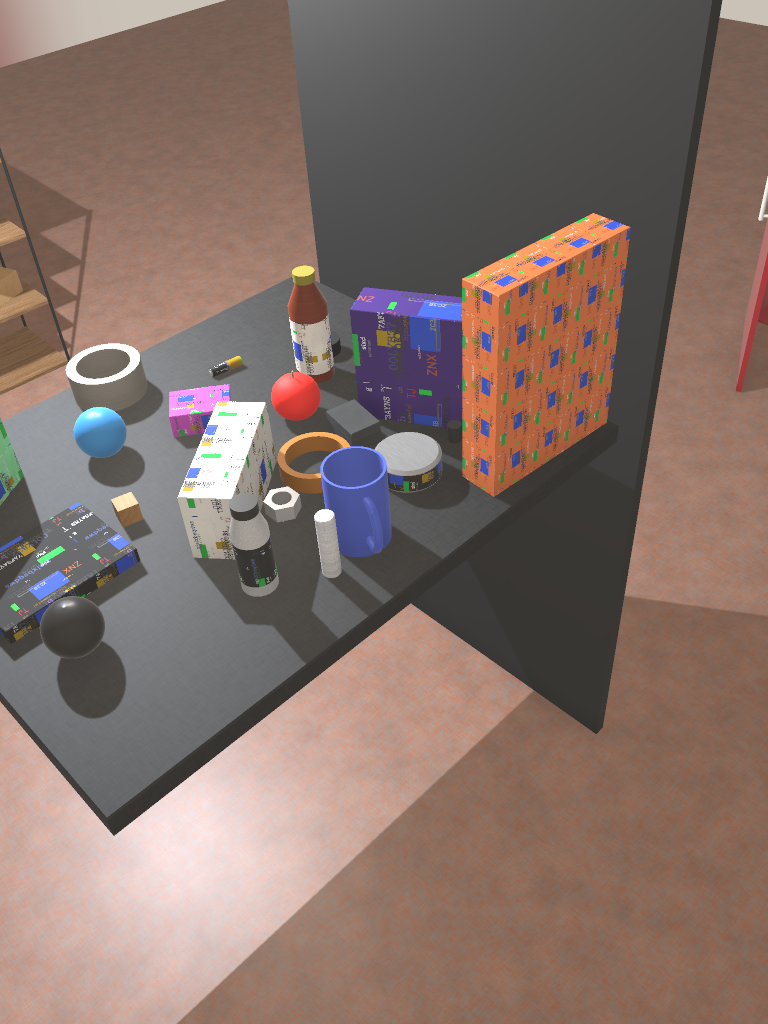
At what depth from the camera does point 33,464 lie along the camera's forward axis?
1257 mm

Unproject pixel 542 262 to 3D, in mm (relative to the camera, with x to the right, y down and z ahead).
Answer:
(170, -267, 1018)

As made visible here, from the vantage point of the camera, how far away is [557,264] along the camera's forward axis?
101.2 cm

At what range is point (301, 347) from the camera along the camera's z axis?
1.32 metres

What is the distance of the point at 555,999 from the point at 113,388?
1.11m

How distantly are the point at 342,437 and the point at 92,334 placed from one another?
194.0 cm

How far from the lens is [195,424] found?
1.27m

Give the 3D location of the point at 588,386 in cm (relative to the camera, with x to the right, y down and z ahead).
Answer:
(25.3, -15.5, 117.4)

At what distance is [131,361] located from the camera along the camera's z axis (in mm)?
1340

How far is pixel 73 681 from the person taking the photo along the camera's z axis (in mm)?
982

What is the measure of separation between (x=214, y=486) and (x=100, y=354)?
1.431ft

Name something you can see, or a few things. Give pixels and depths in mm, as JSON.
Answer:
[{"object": "block", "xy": [354, 424], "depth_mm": 1228}, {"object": "can", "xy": [411, 461], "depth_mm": 1160}]

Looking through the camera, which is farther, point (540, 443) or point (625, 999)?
point (625, 999)

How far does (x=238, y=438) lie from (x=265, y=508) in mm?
93

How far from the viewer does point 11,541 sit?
1.12 m

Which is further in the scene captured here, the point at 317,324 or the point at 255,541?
the point at 317,324

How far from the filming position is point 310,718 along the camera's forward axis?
5.989 feet
